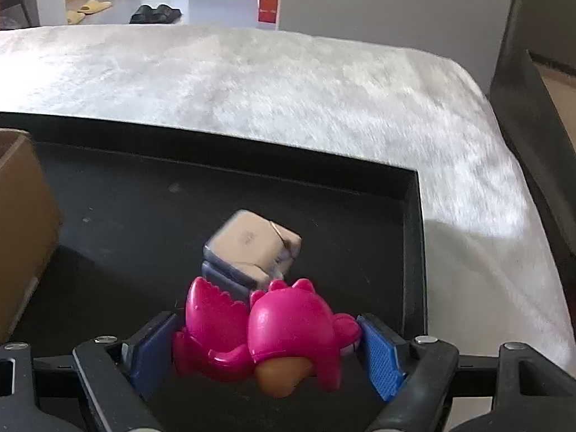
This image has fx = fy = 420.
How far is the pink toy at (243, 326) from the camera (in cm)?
12.2
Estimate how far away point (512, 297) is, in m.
0.244
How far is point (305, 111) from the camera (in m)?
0.428
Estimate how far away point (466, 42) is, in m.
1.300
